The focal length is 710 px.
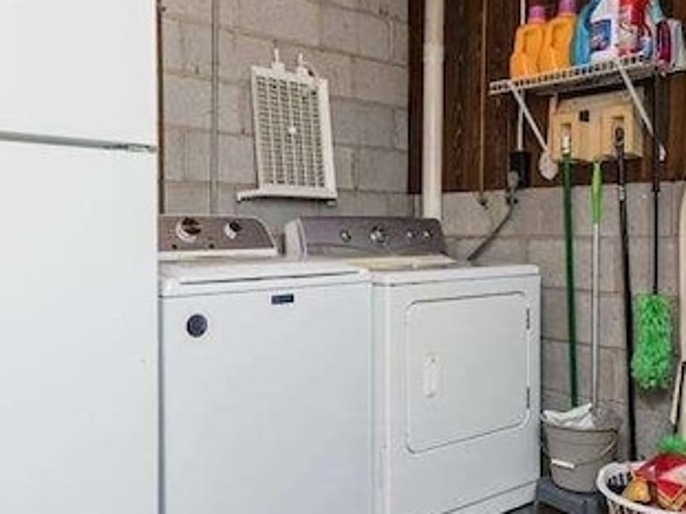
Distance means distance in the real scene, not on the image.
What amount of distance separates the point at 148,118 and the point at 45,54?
10.1 inches

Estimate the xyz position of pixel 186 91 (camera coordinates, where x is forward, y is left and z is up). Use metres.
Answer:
(2.73, 0.59, 0.63)

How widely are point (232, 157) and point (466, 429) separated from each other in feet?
4.56

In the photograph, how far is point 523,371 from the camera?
2.64 metres

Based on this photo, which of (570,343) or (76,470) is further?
(570,343)

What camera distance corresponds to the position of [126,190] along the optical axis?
5.48 feet

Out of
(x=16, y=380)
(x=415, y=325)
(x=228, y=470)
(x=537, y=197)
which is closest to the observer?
(x=16, y=380)

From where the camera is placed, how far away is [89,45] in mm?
1613

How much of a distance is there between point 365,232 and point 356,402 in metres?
0.74

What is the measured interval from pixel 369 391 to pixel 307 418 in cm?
26

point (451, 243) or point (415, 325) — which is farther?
point (451, 243)

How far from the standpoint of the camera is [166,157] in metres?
2.68

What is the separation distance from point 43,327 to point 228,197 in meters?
1.36

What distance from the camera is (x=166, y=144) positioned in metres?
2.68

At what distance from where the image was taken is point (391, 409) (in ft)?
7.44

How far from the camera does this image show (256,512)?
200 cm

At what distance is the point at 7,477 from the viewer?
5.00 ft

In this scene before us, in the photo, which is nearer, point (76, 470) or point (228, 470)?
point (76, 470)

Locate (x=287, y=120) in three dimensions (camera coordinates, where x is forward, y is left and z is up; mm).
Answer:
(2969, 224, 572)

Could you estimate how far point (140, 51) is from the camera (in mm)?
1693

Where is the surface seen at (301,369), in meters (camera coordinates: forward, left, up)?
(2.09, 0.12, -0.33)

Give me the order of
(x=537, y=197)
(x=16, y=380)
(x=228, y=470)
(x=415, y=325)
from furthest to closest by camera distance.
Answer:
(x=537, y=197)
(x=415, y=325)
(x=228, y=470)
(x=16, y=380)

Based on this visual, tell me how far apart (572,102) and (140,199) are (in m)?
1.77
